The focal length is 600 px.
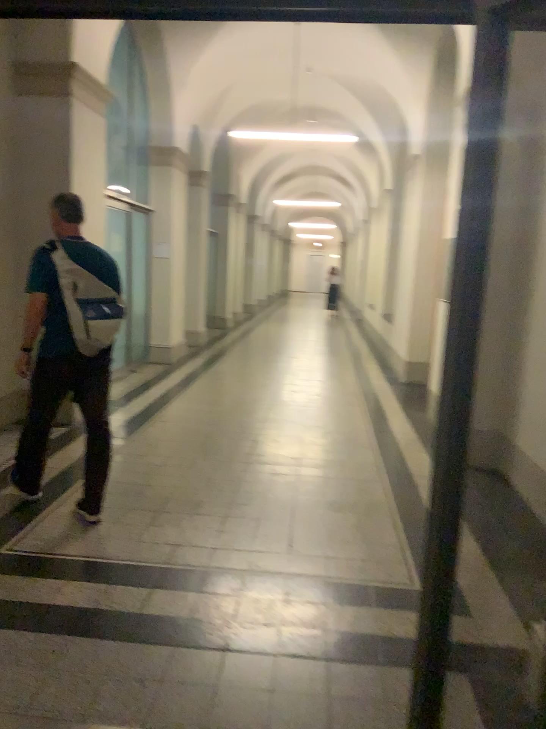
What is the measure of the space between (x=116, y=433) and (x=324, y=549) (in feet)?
7.82

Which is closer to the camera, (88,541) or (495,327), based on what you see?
(88,541)

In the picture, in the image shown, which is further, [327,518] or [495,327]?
[495,327]

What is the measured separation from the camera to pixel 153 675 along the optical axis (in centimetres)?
216

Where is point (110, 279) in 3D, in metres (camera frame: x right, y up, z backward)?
(-0.92, 0.44, -3.47)

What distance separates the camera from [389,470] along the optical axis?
4.44 metres

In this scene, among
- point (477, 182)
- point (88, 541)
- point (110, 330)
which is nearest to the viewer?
point (477, 182)

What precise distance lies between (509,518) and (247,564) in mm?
1736

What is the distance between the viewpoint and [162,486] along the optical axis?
3943mm

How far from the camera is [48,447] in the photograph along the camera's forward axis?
14.9 feet

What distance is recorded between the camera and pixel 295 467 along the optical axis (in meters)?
4.42

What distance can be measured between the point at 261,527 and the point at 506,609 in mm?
1343

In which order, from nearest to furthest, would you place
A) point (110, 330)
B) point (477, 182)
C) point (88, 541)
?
1. point (477, 182)
2. point (88, 541)
3. point (110, 330)

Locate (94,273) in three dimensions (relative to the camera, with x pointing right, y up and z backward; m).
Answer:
(-0.99, 0.46, -3.37)

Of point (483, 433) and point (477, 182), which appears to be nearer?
point (477, 182)

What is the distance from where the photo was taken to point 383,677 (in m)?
2.21

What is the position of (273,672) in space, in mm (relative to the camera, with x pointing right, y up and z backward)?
(4, -1154, -2213)

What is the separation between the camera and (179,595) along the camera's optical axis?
2676mm

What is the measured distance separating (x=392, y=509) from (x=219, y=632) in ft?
5.31

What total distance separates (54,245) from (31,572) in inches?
66.4

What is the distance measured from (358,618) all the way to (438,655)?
85 centimetres

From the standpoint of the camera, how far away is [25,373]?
11.1 feet

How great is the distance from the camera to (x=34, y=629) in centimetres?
239
